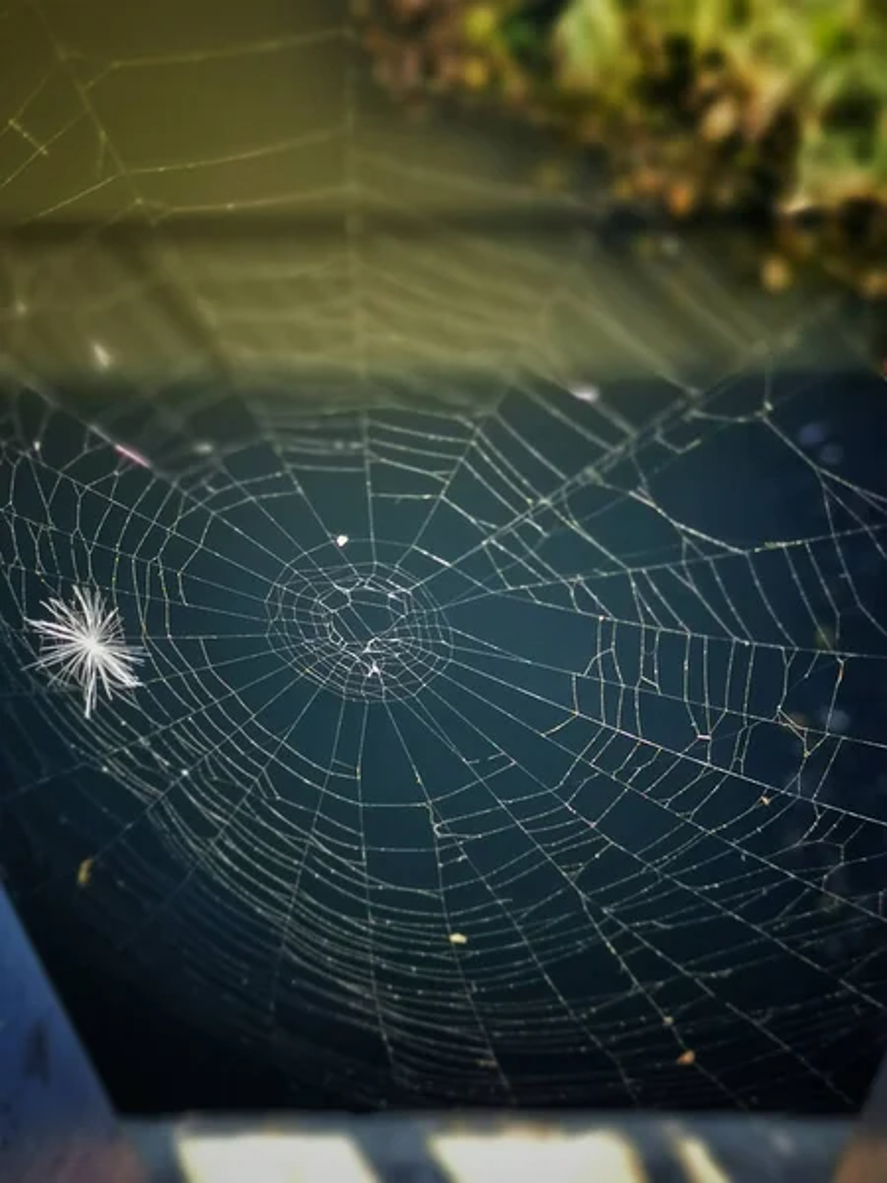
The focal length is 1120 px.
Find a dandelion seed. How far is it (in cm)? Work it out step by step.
Location: (85, 647)
Edge pixels: (54, 600), (115, 689)
Apparent size = √((115 − 54)² + (689 − 600)²) = 108 px
Physical size ≈ 2.0 cm
Distance from the camera = focal length × physical size ÷ apparent size = 1120 × 2.0 ÷ 108 = 20.7 cm
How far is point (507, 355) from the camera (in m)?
0.176
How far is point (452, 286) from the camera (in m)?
0.172
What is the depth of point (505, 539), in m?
0.193
